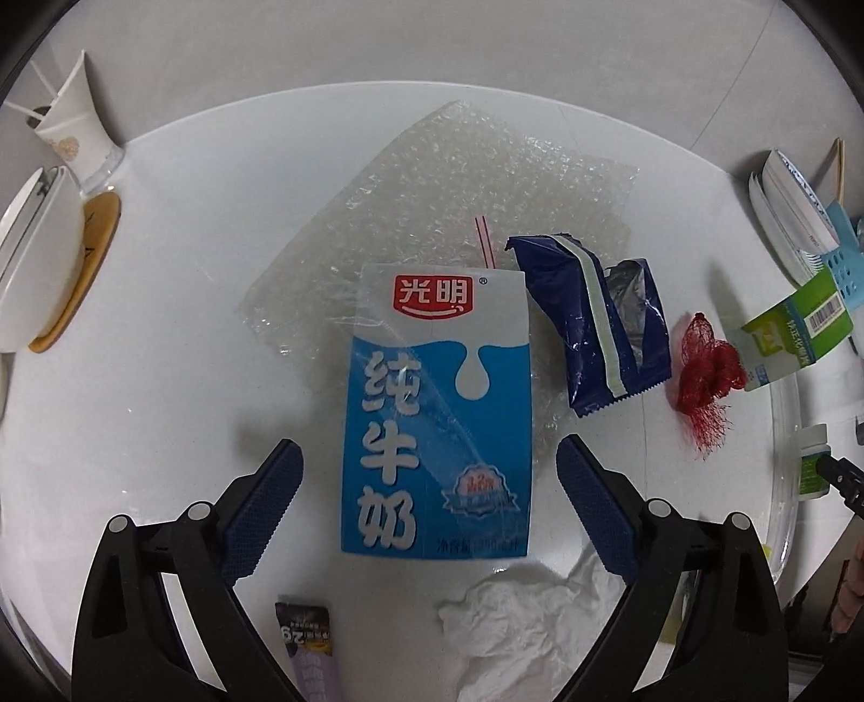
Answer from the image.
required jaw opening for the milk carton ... 6 centimetres.
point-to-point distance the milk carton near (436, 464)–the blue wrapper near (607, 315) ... 10 centimetres.
